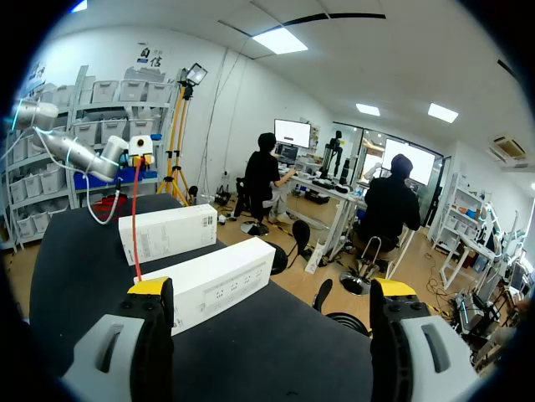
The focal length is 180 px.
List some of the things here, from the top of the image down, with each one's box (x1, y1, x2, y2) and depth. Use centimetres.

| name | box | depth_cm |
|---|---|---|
| white storage bin | [147, 82, 172, 103] | 127.9 |
| yellow tripod | [157, 85, 192, 206] | 177.1 |
| computer monitor | [274, 119, 311, 148] | 233.5 |
| white storage bin | [130, 119, 154, 138] | 123.3 |
| white cardboard box | [118, 204, 217, 265] | 37.0 |
| white cardboard box | [142, 237, 275, 336] | 24.1 |

